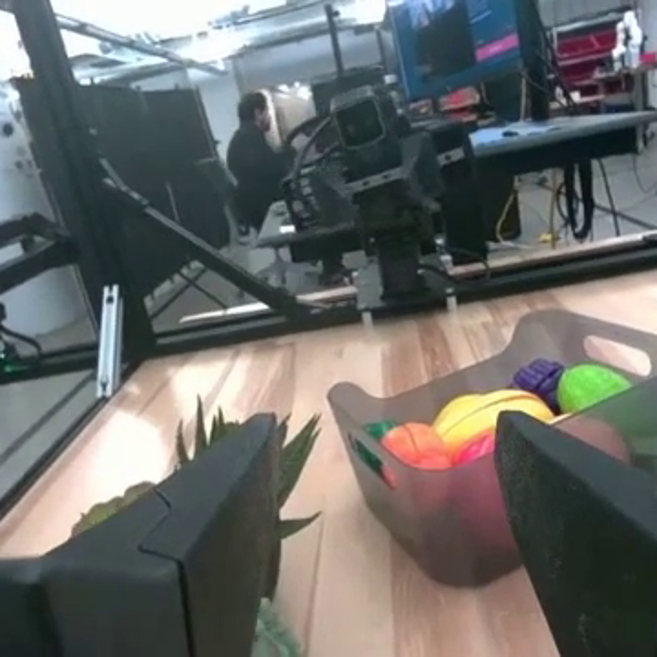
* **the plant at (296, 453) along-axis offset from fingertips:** 0.164 m
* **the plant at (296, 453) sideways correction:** Left 0.029 m
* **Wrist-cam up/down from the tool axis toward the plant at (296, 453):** Down
